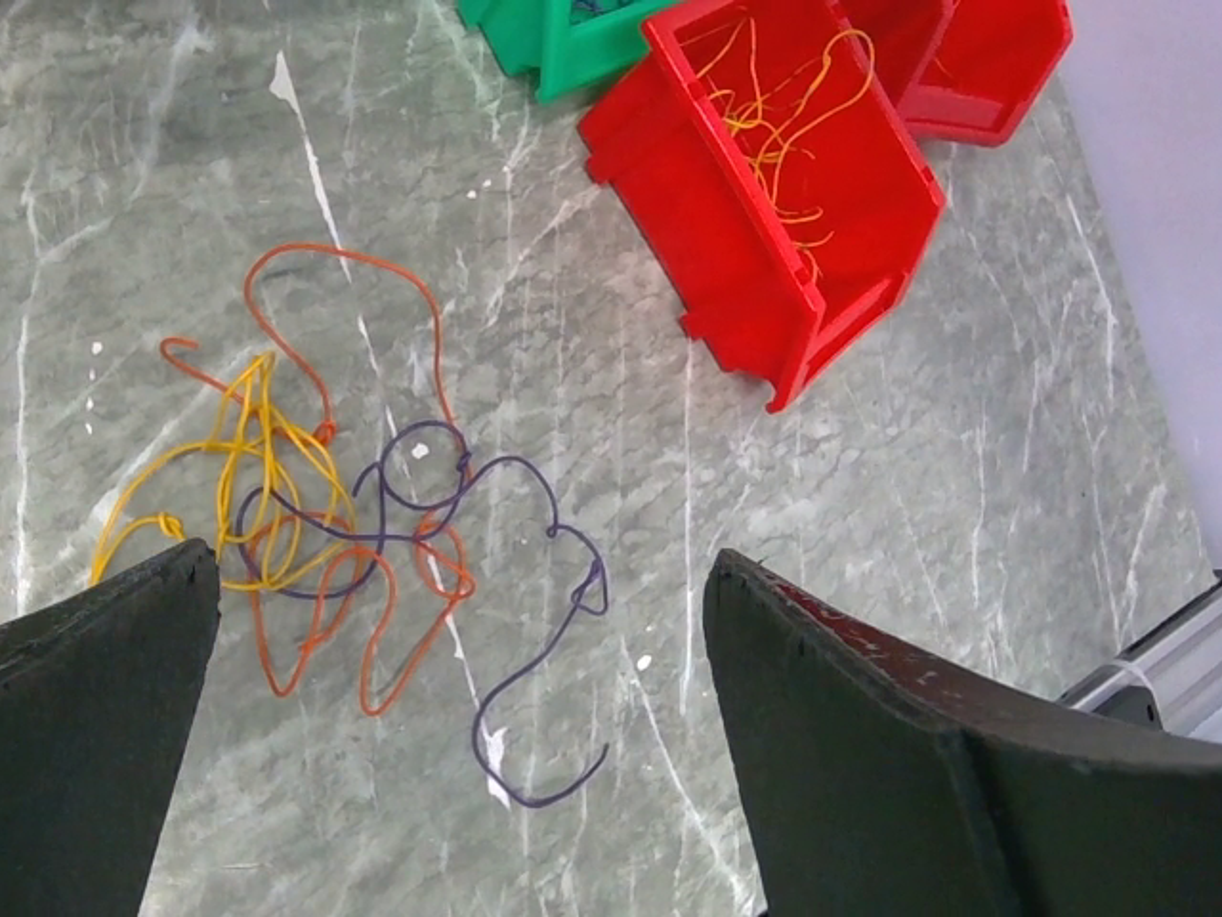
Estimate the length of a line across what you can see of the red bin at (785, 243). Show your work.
True size: about 13.0 cm
Edge pixels: (654, 251), (891, 107)
Size in the image = sqrt((891 - 654)^2 + (251 - 107)^2) = 277 px
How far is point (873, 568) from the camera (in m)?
0.454
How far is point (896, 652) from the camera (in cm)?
9.6
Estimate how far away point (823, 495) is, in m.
0.445
